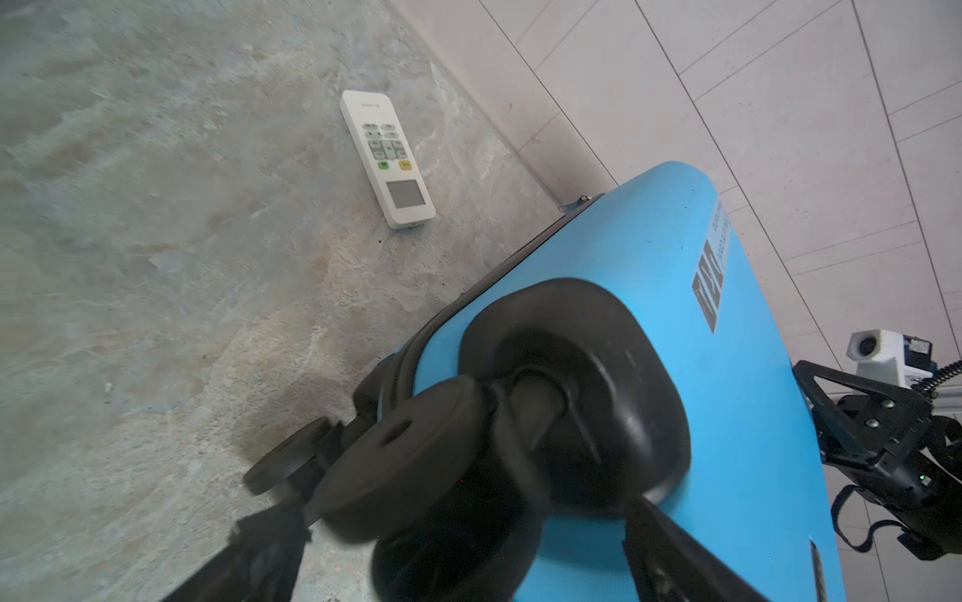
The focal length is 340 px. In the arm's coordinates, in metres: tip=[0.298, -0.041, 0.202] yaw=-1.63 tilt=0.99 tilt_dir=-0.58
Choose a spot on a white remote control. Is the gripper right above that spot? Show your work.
White remote control: pixel (387, 157)
Spot straight below the gripper: (299, 473)
Offset right in the image ≈ 0.035 m
Offset up in the image ≈ 0.268 m
Image right, in the arm's axes = (cos(yaw), sin(yaw)) = (cos(-1.63), sin(-1.63)) = (-0.059, -0.998)
Image up, in the arm's axes = (-sin(yaw), cos(yaw)) = (0.998, -0.059)
Move = offset right × image right + offset up × image up = 0.035 × (-0.059, -0.998) + 0.268 × (0.998, -0.059) = (0.265, -0.051) m
Goal = tip + move = (0.298, -0.041) + (0.265, -0.051) = (0.563, -0.092) m
Distance to move = √(0.265² + (-0.051)²) = 0.270 m
Lined up (within 0.02 m)? 0.270 ≥ 0.02, so no
